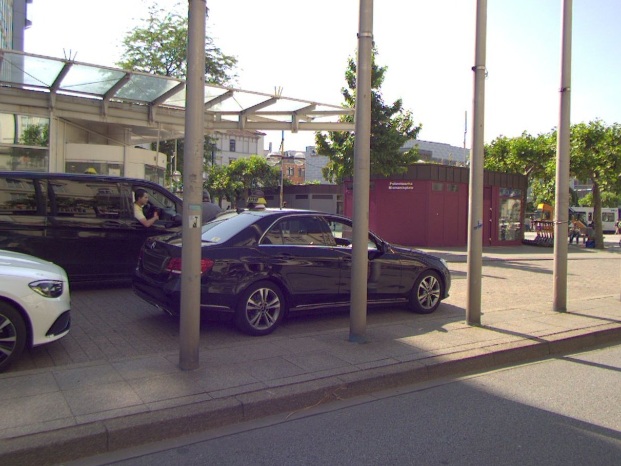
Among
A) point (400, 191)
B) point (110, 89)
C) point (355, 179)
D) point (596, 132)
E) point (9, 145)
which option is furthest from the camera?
point (596, 132)

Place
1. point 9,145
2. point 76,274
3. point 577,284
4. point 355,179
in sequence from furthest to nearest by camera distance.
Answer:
point 9,145 → point 577,284 → point 76,274 → point 355,179

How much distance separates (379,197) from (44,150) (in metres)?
13.4

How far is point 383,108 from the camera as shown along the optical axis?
59.7ft

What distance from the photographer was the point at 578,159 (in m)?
24.1

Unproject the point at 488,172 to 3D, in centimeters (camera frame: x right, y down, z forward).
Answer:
(812, -269, 2405)

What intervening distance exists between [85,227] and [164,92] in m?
6.15

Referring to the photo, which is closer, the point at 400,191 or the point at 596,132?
the point at 400,191

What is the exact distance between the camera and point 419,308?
7628 millimetres

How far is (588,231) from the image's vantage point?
28.4 m

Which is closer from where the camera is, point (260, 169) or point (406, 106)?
point (406, 106)

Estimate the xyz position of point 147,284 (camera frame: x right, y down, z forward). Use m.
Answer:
(-1.92, 0.58, 5.78)

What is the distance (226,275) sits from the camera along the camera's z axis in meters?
5.46

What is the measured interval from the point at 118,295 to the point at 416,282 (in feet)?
14.6

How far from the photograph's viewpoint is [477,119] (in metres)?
6.67

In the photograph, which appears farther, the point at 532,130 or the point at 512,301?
the point at 532,130

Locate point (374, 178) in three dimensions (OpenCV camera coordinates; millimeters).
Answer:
(2606, -2187, 21424)

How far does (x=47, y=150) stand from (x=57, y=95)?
4.56 ft

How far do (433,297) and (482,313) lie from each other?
0.84m

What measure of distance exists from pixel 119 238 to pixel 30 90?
6602mm

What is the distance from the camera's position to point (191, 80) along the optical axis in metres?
4.27

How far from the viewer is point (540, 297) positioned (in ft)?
28.5

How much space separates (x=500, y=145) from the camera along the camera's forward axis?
28.9 meters
